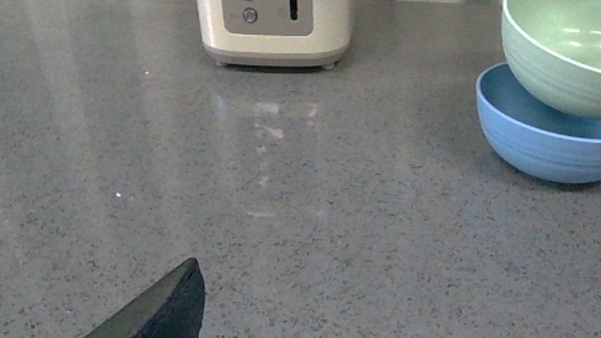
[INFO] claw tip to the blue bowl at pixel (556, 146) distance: 26.8 centimeters
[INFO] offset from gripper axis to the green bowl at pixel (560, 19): right: 14.4 centimeters / down: 4.1 centimeters
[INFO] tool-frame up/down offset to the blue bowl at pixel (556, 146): down: 9.1 centimeters
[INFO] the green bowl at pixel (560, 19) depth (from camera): 42.7 centimeters
